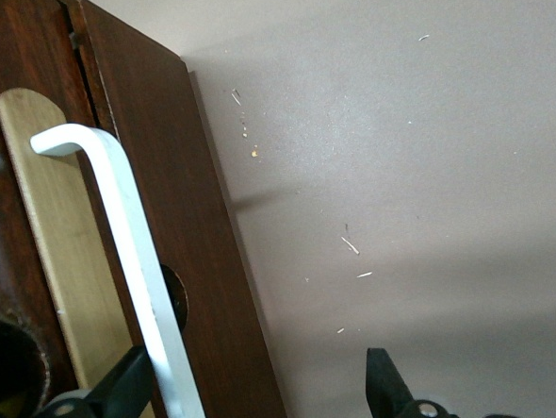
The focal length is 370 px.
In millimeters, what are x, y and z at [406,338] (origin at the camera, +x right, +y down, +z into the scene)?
(93, 93, 259)

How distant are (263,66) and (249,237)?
0.130 meters

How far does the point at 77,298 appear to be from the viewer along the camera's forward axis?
0.140 meters

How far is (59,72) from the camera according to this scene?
0.172 metres

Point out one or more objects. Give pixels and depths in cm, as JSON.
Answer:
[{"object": "handle", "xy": [120, 205], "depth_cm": 13.3}]

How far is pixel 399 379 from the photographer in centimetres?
11.9

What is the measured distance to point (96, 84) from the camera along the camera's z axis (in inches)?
7.33

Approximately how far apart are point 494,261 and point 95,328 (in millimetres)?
237

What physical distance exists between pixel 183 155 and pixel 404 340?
20.2 cm

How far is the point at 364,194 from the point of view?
0.857 ft

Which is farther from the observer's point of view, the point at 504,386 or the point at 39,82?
the point at 504,386

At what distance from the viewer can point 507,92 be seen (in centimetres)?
23.1

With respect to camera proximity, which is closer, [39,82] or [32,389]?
[32,389]

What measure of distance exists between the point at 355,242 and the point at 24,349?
0.204 metres

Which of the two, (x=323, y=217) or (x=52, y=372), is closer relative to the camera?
(x=52, y=372)

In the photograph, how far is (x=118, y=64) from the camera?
20.2 centimetres

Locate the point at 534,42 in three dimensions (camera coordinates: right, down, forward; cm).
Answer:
(15.9, -10.2, 22.4)

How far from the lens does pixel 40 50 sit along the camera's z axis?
165 millimetres
